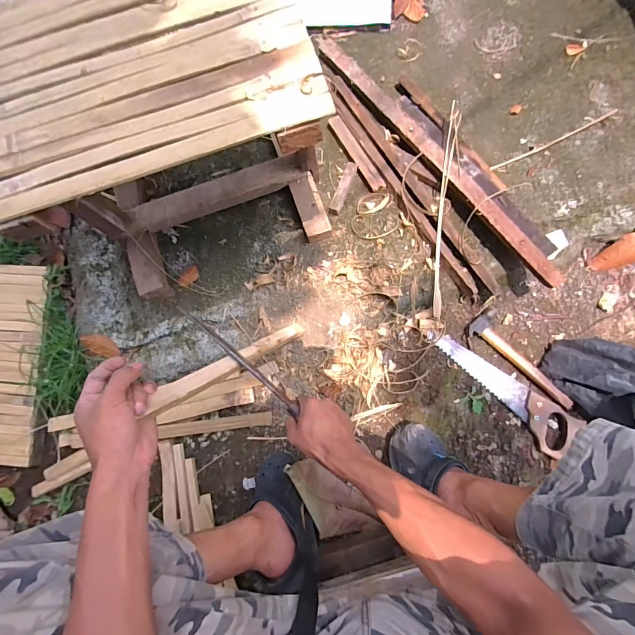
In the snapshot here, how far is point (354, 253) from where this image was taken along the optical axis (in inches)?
31.59

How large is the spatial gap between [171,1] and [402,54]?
591 mm

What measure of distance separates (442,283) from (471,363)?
0.181 metres

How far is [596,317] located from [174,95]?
0.890 m

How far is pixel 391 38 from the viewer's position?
2.923ft

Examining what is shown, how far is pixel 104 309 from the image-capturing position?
2.722 ft

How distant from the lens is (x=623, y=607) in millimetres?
306

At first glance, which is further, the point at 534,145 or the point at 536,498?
the point at 534,145

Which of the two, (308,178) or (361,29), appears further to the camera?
(361,29)

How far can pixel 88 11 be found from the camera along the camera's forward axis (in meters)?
0.527

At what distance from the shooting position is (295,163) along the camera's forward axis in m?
0.777

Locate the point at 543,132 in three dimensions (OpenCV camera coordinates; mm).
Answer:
(510, -417, 806)

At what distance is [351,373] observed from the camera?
791 mm

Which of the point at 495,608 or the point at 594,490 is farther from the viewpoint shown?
the point at 594,490

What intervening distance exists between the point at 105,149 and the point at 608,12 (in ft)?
3.712

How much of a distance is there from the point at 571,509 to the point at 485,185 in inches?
24.11

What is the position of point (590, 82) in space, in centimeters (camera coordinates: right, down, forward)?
(62.1, -53.4, 81.4)

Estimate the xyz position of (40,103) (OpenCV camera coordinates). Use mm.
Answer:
(-384, -297, 496)

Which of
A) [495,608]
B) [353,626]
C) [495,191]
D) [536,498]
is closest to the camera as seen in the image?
[495,608]

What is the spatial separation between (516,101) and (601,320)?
52.8 cm

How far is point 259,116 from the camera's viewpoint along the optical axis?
0.466 meters

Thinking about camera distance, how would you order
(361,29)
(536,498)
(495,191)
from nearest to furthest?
(536,498)
(495,191)
(361,29)

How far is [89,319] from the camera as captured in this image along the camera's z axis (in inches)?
32.48
